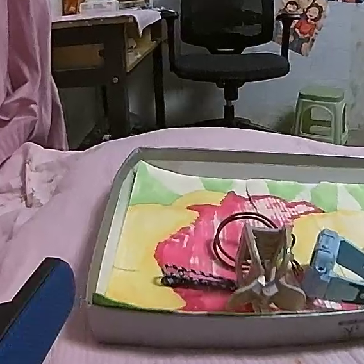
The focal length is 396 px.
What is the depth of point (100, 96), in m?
2.073
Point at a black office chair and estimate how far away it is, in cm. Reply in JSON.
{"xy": [229, 31], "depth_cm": 187.4}
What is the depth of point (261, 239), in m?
0.258
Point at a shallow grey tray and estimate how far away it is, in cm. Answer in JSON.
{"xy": [219, 328], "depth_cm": 21.1}
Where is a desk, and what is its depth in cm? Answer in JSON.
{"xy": [97, 50], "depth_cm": 95.2}
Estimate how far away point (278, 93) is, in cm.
222.7
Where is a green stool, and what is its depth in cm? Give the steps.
Position in the image: (322, 114)
Endpoints: (294, 107), (346, 117)
Apparent size = sqrt((346 - 294)^2 + (117 - 107)^2) = 53 px
Physical size: about 27.8 cm
Depth = focal length * physical size / apparent size = 396 * 27.8 / 53 = 207.7 cm
